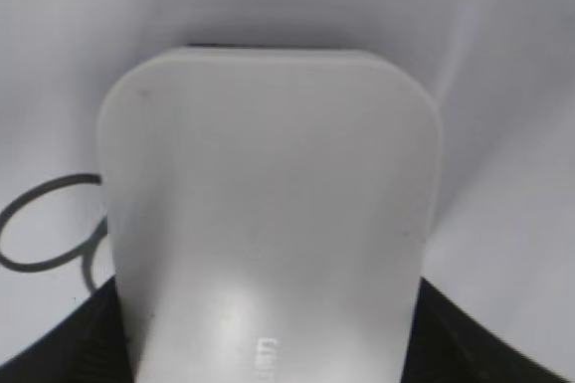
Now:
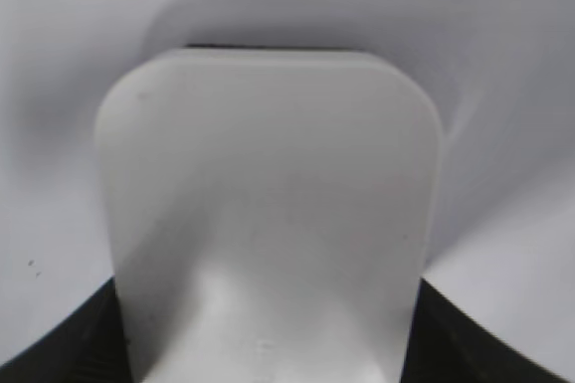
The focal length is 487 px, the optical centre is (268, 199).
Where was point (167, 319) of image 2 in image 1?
moved
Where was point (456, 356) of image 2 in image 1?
on the gripper
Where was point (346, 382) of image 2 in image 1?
out of view
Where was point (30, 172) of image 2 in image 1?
out of view
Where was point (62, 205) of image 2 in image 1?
out of view
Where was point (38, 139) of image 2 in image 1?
out of view
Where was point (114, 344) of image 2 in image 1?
on the gripper
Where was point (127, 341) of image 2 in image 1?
on the gripper
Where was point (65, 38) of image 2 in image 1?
out of view
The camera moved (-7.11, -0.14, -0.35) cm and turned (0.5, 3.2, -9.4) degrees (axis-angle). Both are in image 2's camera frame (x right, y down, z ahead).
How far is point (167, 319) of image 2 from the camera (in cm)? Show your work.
Match in image 1: it moved, so can't triangulate
Depth by eye ≈ 10.2 cm
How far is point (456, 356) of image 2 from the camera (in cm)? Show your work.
Match in image 1: it moves with the camera, so can't triangulate
Depth by eye ≈ 8.1 cm
